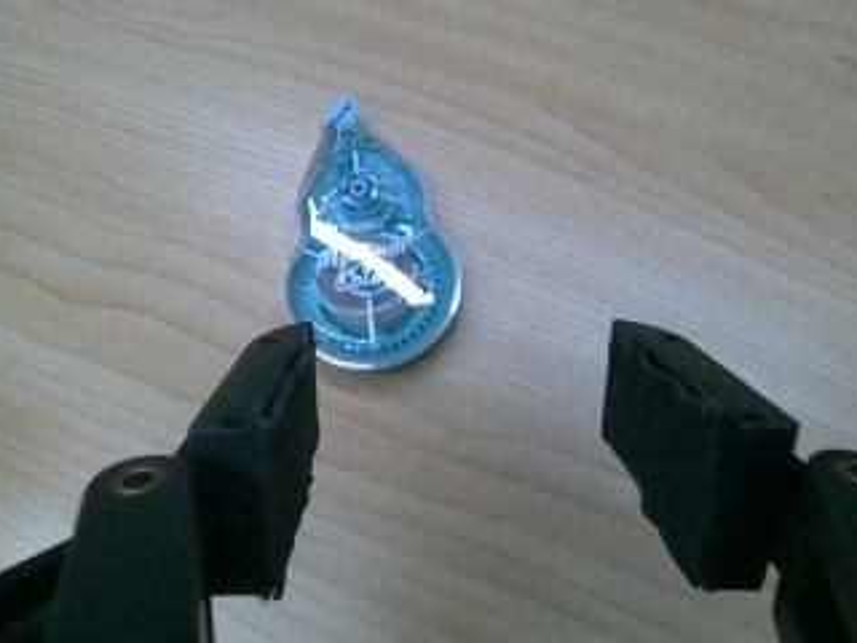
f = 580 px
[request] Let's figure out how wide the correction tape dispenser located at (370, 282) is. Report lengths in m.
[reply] 0.046m
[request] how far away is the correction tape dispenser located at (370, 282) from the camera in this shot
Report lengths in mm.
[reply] 163mm
